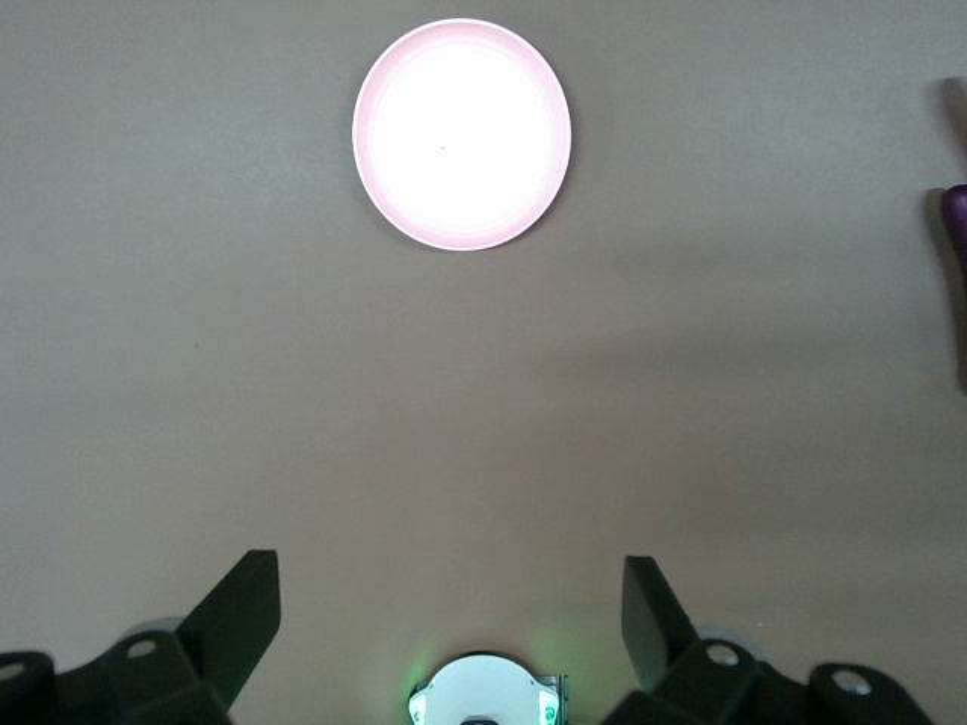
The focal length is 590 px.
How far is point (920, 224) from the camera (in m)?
0.572
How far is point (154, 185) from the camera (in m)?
0.566
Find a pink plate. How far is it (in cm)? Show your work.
Position in the image: (461, 121)
Edge pixels: (354, 134), (570, 134)
Span in the image = 570 - 354 = 216 px
True span: about 19.7 cm
Distance = focal length * true span / span in the image = 590 * 19.7 / 216 = 53.8 cm
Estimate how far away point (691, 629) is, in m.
0.116
